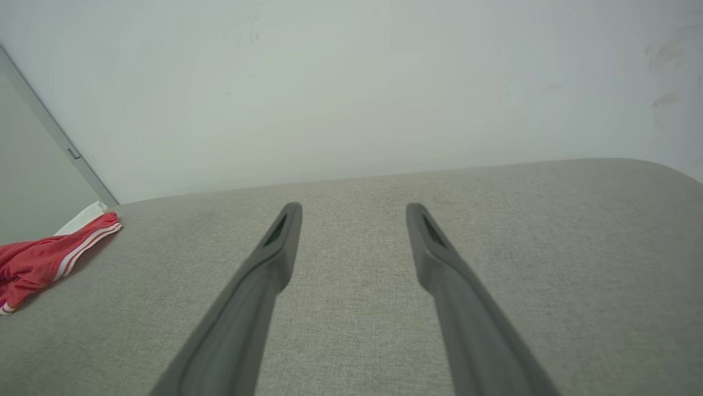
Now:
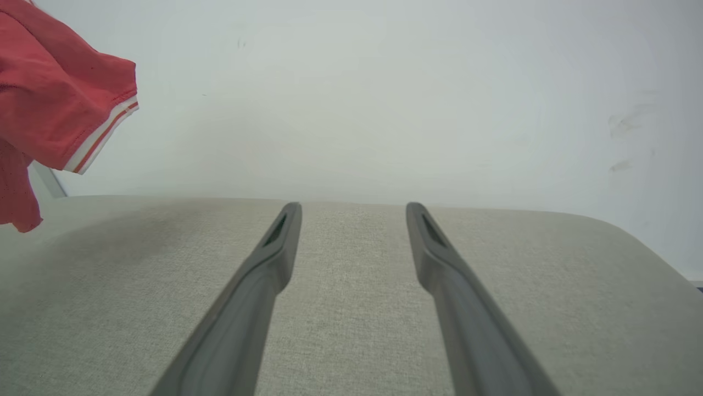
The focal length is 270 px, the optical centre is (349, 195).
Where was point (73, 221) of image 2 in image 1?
[130, 221]
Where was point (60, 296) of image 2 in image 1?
[131, 283]
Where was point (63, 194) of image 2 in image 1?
[116, 203]
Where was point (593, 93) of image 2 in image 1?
[626, 22]
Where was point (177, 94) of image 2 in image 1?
[200, 93]
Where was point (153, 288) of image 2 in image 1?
[210, 267]
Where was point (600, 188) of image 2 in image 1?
[643, 126]
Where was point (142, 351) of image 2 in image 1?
hidden
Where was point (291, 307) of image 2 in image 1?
[335, 270]
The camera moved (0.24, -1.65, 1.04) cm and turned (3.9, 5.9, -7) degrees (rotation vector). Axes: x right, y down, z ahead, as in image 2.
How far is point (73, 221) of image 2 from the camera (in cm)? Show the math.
In image 1: (130, 221)
Lens distortion: too large to triangulate
Depth by eye ≈ 42.7 cm
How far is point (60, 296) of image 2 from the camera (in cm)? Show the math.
In image 1: (131, 283)
Lens distortion: too large to triangulate
Depth by eye ≈ 27.8 cm
